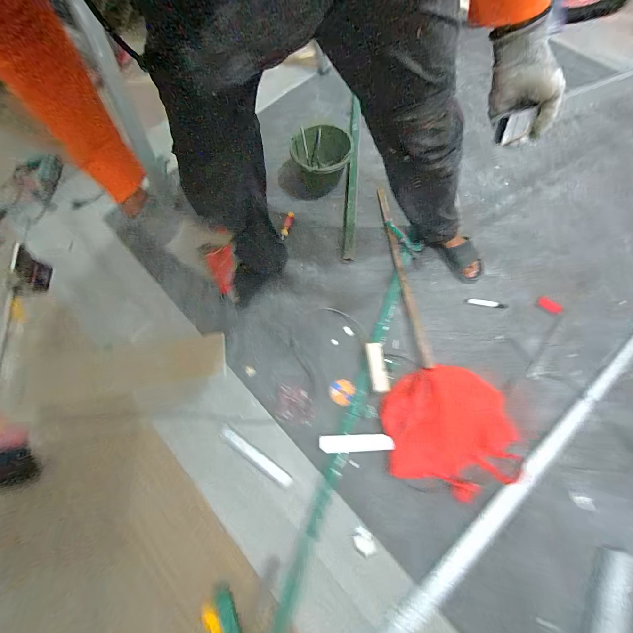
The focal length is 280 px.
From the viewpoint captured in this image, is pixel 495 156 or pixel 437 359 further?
pixel 495 156

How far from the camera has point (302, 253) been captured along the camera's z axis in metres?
1.154

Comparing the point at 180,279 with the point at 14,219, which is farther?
the point at 14,219

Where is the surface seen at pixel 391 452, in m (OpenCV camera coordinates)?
(0.228, 0.415, 0.864)

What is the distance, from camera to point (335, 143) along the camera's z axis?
48.32 inches

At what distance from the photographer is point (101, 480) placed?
88.6 centimetres

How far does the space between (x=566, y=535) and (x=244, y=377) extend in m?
1.107

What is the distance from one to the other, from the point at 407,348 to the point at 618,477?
78.5cm

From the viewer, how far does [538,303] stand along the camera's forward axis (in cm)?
104.8

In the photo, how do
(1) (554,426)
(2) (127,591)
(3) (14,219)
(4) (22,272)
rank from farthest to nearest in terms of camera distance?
(3) (14,219), (4) (22,272), (1) (554,426), (2) (127,591)

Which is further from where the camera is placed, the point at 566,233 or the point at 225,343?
the point at 566,233

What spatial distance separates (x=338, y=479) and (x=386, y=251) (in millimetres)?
853

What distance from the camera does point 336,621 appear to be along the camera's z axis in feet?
2.479

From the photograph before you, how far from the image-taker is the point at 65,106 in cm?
62.7

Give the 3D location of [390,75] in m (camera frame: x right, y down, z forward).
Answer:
(0.143, -0.466, 0.547)

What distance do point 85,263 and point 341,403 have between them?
1233 mm

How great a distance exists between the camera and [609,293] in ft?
3.642

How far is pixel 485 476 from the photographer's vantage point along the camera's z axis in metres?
0.849

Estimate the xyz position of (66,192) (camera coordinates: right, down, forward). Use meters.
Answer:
(-1.099, -0.545, 1.243)

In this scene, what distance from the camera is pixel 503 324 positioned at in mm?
1034

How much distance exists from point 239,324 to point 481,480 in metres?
0.936

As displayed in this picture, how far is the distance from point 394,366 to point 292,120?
4.603 feet

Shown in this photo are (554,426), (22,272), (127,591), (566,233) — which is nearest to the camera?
(127,591)
